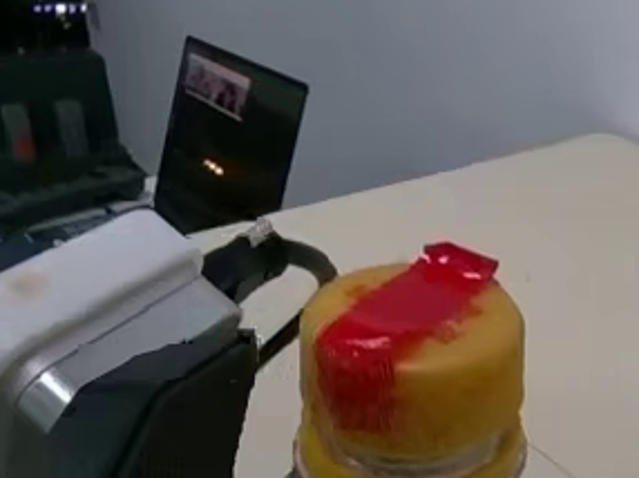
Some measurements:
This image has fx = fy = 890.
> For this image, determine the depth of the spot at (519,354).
108 millimeters
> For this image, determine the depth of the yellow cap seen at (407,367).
100 millimeters
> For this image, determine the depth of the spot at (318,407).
108 millimeters
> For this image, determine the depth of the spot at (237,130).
927 millimeters
